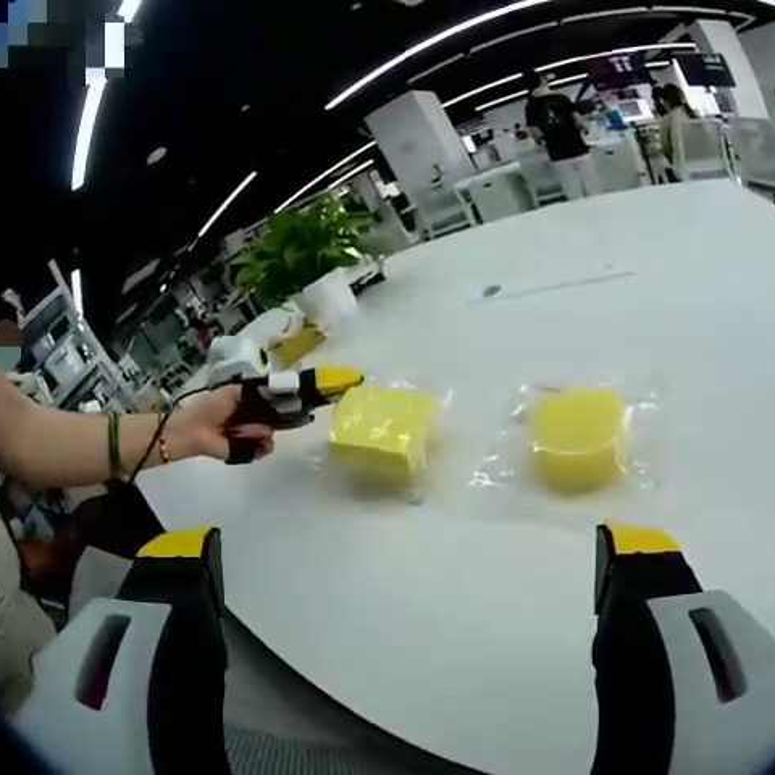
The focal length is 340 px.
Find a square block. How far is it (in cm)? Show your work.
Position in the image: (381, 433)
Edges: (332, 422), (430, 440)
Apparent size = sqrt((430 - 332)^2 + (440 - 422)^2) = 100 px
True size ≈ 9.3 cm
Distance from the camera = focal length * true size / apparent size = 340 * 9.3 / 100 = 31.6 cm
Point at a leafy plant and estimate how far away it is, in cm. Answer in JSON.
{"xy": [302, 242], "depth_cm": 73.7}
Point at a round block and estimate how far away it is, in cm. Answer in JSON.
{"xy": [577, 438], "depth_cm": 21.9}
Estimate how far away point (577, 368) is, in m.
0.325
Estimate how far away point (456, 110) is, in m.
4.673
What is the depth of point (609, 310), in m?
0.369
